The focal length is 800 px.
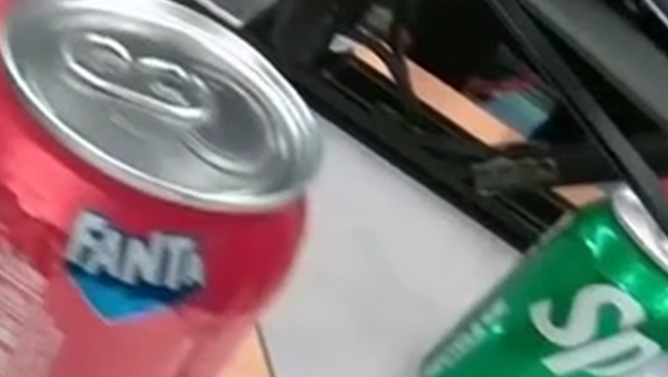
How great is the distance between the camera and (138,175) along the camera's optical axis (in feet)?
0.334

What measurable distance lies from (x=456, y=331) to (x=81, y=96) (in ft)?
0.904

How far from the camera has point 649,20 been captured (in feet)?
2.751

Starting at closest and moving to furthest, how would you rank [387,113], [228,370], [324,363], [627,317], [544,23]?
[228,370] → [627,317] → [324,363] → [387,113] → [544,23]

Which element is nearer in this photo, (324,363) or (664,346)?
(664,346)

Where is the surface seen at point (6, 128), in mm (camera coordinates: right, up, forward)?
(-44, 8, 102)

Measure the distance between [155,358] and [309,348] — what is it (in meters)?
0.243

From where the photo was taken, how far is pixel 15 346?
0.367 feet

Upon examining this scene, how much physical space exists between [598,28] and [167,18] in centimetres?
72.3

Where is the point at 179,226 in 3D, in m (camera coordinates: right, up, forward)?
(-0.021, -0.005, 0.105)

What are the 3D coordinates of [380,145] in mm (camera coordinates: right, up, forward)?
(28, 26, 527)

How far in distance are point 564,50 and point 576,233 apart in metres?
0.469

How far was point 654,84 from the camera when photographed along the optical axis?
2.456 ft

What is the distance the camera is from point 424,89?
63.9cm

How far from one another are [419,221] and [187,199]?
15.52 inches

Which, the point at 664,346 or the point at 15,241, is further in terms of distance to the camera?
the point at 664,346

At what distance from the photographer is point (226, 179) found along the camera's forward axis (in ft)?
0.358

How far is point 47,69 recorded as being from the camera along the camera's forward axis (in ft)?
0.351

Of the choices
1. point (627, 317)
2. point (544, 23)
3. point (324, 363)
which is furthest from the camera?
point (544, 23)

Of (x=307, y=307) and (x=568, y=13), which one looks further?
(x=568, y=13)

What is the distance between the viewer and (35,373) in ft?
0.375

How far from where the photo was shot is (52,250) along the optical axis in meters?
0.104

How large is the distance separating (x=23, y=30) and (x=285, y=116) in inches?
1.61
